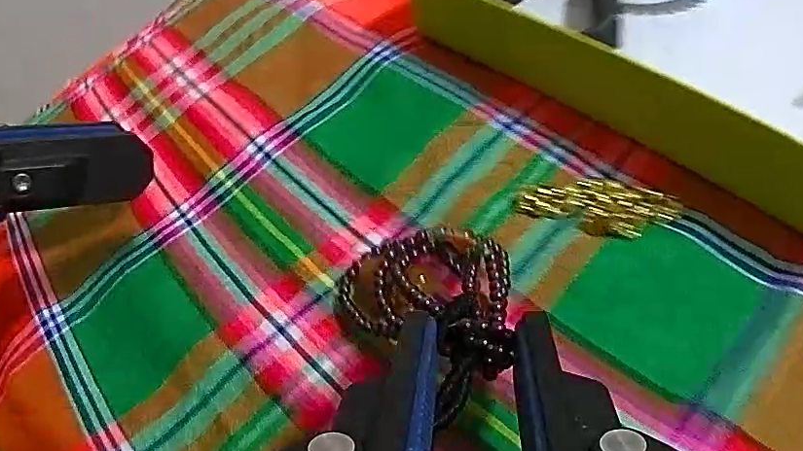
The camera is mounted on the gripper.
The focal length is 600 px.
Q: Is the gold hair clip at pixel 596,207's pixel x-coordinate greater than half the image width?
1. yes
2. no
A: 1
Q: Sharing only one half of the picture, right or left, which half would mostly leave out the gold hair clip at pixel 596,207?
1. right
2. left
A: 2
